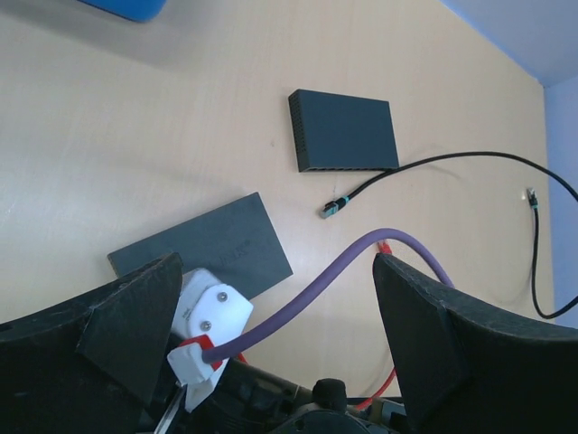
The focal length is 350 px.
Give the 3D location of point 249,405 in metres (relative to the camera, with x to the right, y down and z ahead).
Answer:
(-0.028, 0.124, 0.238)

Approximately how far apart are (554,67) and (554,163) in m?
0.221

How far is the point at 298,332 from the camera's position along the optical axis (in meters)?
0.412

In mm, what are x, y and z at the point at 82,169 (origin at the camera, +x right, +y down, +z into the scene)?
(-190, -48, 319)

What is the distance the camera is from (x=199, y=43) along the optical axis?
393mm

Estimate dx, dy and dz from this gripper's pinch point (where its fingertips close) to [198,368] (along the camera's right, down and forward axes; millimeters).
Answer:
(-42, 58, 30)

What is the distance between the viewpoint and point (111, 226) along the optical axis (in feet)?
1.068

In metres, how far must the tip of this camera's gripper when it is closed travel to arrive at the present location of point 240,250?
0.219

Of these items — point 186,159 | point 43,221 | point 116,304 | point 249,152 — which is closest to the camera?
point 116,304

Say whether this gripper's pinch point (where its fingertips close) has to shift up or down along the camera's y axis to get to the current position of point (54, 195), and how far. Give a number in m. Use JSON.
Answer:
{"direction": "up", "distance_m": 0.039}

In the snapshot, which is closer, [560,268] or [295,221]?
[295,221]

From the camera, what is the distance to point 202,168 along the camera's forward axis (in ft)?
1.238

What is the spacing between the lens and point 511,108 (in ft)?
2.429

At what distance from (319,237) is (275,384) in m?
0.222

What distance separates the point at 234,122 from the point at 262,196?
9.0cm

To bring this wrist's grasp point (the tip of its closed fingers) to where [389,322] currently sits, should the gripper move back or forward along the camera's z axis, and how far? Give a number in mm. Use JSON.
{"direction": "back", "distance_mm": 19}

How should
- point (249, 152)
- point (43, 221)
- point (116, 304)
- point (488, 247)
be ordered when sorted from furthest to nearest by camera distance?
point (488, 247), point (249, 152), point (43, 221), point (116, 304)

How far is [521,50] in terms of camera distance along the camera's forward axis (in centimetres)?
76.7

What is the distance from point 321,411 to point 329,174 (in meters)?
0.330

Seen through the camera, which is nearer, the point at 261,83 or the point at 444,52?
the point at 261,83

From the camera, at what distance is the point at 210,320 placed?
0.629 feet

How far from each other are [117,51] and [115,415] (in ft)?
1.176

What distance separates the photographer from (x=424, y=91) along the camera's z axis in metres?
0.592

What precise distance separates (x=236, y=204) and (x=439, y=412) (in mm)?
302

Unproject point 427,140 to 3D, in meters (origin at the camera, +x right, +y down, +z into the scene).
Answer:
(0.224, -0.134, 0.579)

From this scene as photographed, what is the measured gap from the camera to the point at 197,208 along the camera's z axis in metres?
0.370
